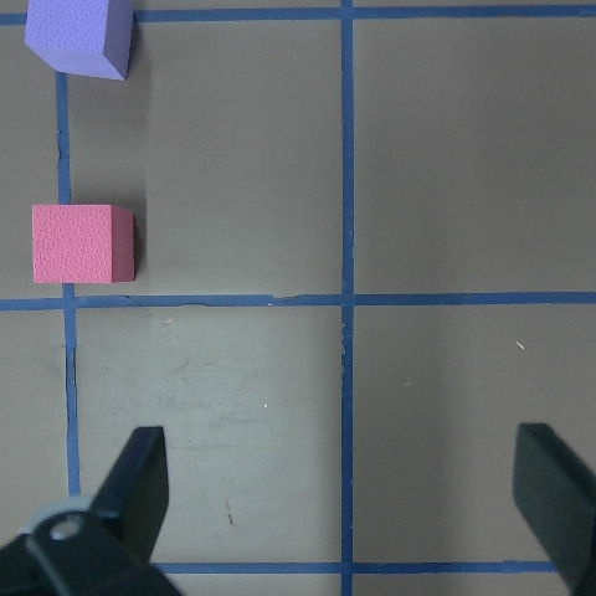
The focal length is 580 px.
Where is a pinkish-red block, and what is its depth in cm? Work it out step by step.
Location: (81, 243)
Edges: (32, 243), (134, 243)
Size in the image = 134 − 32 = 102 px
True size ≈ 7.8 cm
Distance = focal length × true size / size in the image = 580 × 7.8 / 102 = 44.4 cm
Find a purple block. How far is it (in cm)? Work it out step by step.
Location: (78, 37)
Edges: (25, 40), (132, 40)
Size in the image = 132 − 25 = 107 px
True size ≈ 8.4 cm
Distance = focal length × true size / size in the image = 580 × 8.4 / 107 = 45.5 cm
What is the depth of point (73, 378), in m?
0.51
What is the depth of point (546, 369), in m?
0.50
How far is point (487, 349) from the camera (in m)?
0.50
